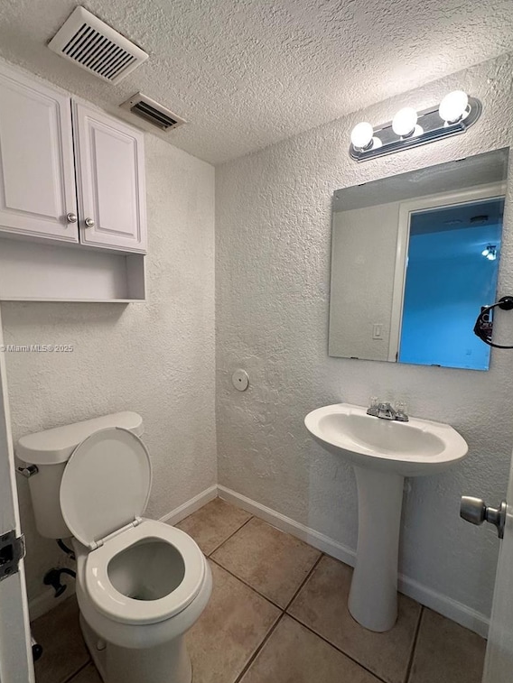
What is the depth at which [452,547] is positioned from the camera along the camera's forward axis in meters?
1.37

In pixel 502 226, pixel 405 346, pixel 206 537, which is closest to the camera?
pixel 502 226

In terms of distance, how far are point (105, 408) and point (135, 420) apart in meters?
0.22

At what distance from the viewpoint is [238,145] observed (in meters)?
1.73

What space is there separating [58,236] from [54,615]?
1608 millimetres

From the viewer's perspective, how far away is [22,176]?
1.04 metres

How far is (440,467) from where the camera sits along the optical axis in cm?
109

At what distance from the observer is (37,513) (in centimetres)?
118

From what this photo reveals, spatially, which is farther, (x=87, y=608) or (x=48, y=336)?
(x=48, y=336)

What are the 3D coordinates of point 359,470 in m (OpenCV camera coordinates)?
(0.43, 0.54, 1.33)

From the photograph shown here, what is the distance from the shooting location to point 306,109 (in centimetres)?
144

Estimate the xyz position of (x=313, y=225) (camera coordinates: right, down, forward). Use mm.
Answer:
(284, -585, 1623)

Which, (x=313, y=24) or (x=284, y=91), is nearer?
(x=313, y=24)

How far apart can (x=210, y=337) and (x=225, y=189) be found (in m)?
0.91

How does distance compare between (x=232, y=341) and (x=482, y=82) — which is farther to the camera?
(x=232, y=341)

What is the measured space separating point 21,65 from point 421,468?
2.02 meters

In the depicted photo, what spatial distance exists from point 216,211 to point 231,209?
0.13 meters

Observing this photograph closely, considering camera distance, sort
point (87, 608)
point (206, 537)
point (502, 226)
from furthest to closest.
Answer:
1. point (206, 537)
2. point (502, 226)
3. point (87, 608)

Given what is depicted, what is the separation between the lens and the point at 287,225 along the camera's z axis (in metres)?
1.70

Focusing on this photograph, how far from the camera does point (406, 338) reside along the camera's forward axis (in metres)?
1.42

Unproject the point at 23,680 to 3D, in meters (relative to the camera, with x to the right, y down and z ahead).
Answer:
(-0.38, 0.56, 0.49)

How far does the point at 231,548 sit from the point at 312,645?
61cm

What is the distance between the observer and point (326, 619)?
53.3 inches
